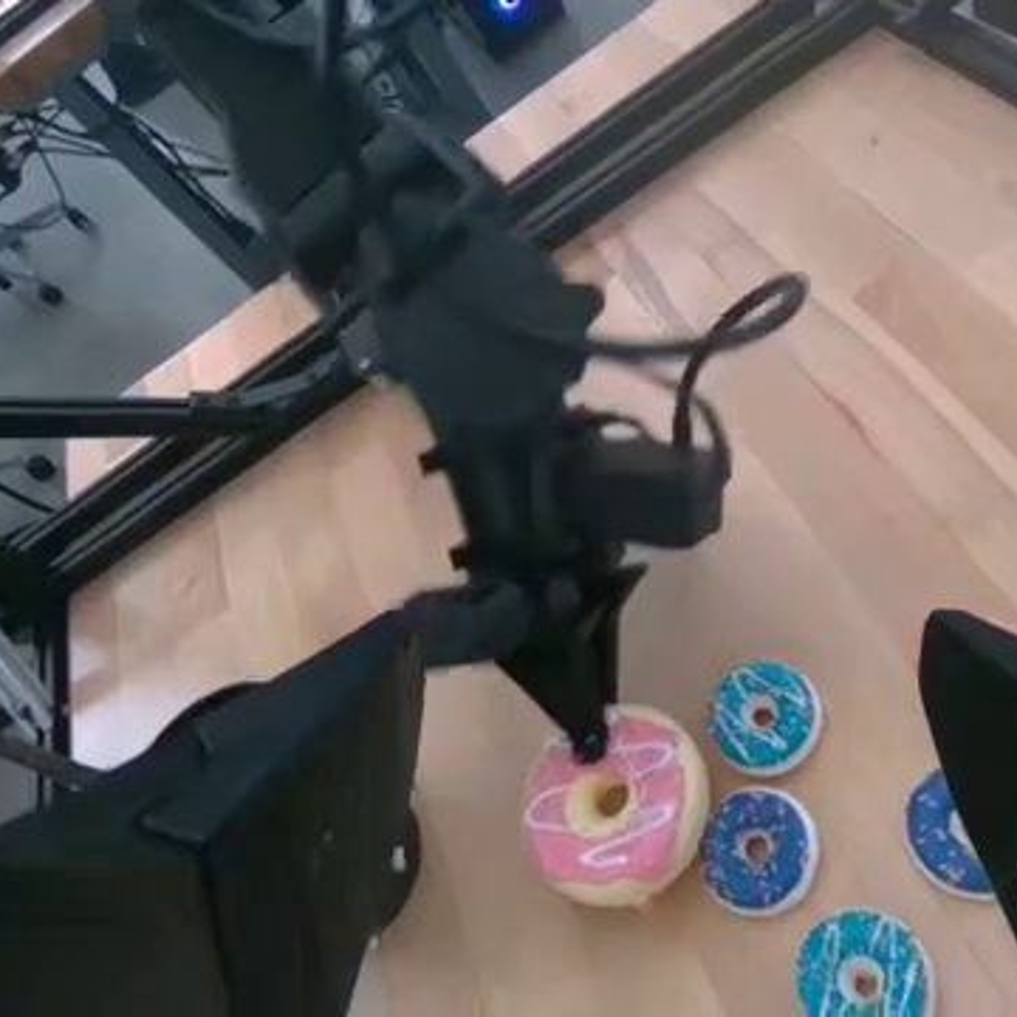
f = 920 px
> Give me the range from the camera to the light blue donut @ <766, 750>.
38.6 cm
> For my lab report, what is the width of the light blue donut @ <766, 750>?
4.7 cm
